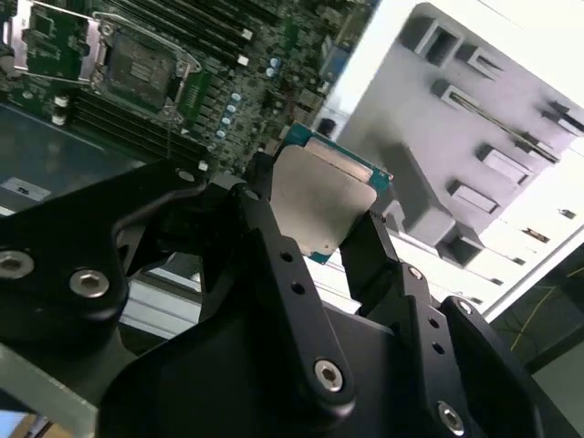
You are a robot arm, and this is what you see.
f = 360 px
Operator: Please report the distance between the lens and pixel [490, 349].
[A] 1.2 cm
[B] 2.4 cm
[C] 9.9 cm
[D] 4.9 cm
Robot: C
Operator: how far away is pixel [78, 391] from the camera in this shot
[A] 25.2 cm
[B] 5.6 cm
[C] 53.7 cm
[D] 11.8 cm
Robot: B
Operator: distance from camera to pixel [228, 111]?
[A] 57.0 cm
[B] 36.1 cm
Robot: B
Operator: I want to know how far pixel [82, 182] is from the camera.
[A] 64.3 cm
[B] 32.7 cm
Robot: B
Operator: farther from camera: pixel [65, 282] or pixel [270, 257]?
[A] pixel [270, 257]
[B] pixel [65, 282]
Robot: A
